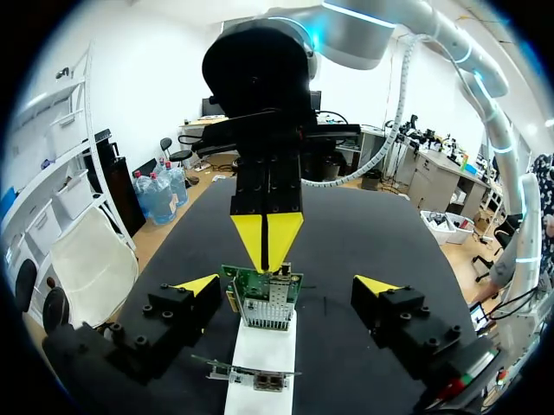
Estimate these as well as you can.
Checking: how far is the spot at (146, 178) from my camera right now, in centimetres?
about 140.7 cm
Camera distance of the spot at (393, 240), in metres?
about 0.377 m
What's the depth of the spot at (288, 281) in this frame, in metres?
about 0.140 m
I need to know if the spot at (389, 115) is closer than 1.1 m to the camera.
no
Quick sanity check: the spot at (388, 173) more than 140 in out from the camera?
no
